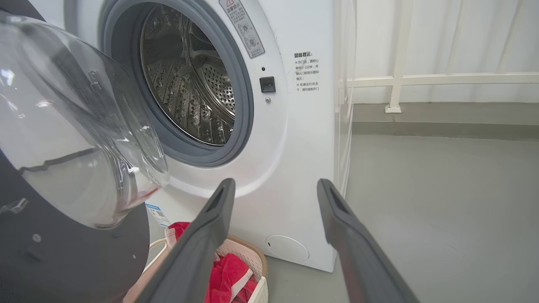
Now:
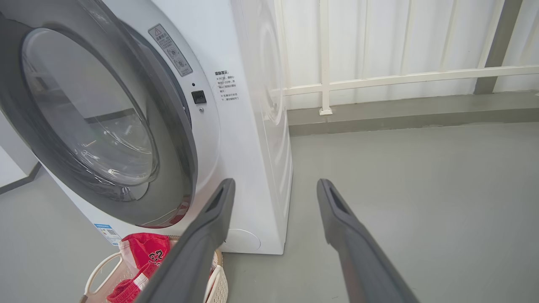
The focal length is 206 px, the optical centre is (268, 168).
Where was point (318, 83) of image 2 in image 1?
[388, 75]
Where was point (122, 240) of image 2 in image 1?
[169, 228]
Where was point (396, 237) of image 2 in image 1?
[478, 278]
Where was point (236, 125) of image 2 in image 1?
[308, 122]
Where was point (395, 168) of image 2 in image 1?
[479, 188]
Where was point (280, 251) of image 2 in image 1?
[330, 269]
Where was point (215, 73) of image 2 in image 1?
[295, 55]
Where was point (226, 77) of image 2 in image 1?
[308, 60]
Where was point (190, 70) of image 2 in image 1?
[262, 51]
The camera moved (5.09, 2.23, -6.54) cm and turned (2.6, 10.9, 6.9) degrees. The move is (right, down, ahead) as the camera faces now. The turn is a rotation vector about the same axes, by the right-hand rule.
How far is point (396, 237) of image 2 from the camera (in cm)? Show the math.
In image 1: (478, 278)
Lens distortion: too large to triangulate
Estimated depth ≈ 59.4 cm
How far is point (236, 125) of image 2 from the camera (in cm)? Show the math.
In image 1: (308, 122)
Lens distortion: small
With the camera's turn undone = (308, 122) rotated by (-2.6, -10.9, -6.9) degrees = (263, 130)
Parallax in x = 263 − 236 = 27 px
Pixels from centre = 263 − 268 = -5 px
Depth = (focal length × move right − pixels from centre × move ahead) ÷ parallax = (206 × 5.09 − (-5) × (-6.54)) ÷ 27 = (1048.54 − 32.7) ÷ 27 = 1015.84 ÷ 27 = 37.6 cm
